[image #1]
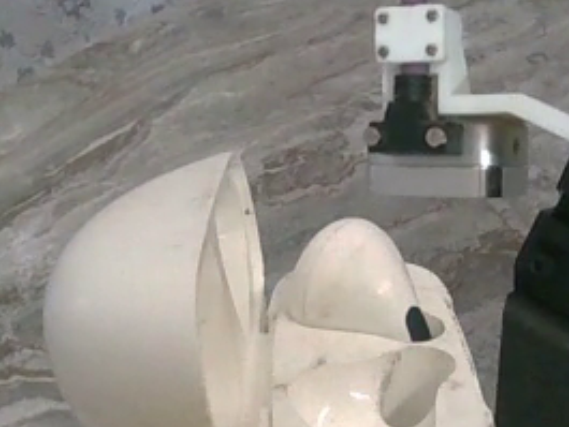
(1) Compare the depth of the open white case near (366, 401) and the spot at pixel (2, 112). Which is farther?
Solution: The spot at pixel (2, 112).
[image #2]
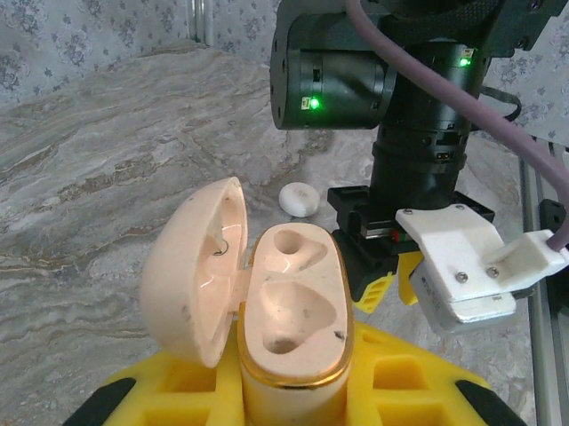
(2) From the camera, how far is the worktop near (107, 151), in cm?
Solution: 45.2 centimeters.
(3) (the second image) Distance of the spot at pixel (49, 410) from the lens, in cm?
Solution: 24.4 centimeters.
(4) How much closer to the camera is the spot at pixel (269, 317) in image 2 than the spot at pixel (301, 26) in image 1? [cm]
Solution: 51.1 centimeters.
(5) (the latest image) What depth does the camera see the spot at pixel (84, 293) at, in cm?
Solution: 30.9 centimeters.
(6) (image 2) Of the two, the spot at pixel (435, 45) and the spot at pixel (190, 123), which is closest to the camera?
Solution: The spot at pixel (435, 45).
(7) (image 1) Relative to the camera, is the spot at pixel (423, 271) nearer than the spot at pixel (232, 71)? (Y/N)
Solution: Y.
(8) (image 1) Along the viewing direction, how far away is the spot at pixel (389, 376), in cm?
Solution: 7.8 centimeters.
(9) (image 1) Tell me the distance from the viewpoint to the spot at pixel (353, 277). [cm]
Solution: 8.6 centimeters.
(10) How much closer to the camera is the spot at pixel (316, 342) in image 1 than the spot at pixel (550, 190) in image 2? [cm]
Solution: 45.1 centimeters.
